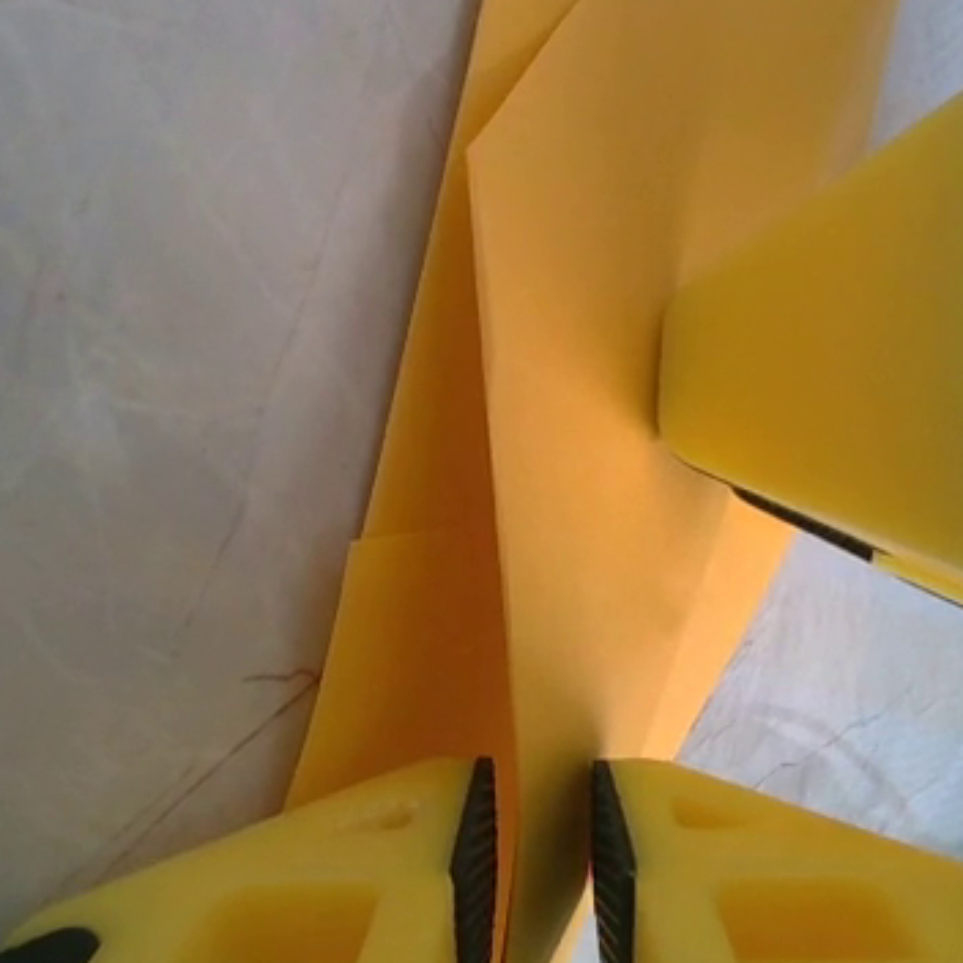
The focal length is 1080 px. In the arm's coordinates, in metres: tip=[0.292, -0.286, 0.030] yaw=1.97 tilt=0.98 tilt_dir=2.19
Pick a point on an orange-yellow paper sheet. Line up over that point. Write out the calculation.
Orange-yellow paper sheet: pixel (553, 586)
Where the gripper would land: (512, 798)
Error right in the picture: about 0.013 m
Error up in the picture: about 0.015 m
Picture right, in the arm's axes = (cos(yaw), sin(yaw)) = (cos(1.97), sin(1.97)) = (-0.389, 0.921)
Picture up, in the arm's axes = (-sin(yaw), cos(yaw)) = (-0.921, -0.389)
Move = error right * picture right + error up * picture up = 0.013 * (-0.389, 0.921) + 0.015 * (-0.921, -0.389) = (-0.019, 0.006) m
Target = tip + move = (0.292, -0.286) + (-0.019, 0.006) = (0.273, -0.280) m
Distance to move = sqrt((-0.019)^2 + 0.006^2) = 0.01992 m
Lined up already (within 0.02 m)? 0.01992 < 0.02, so yes
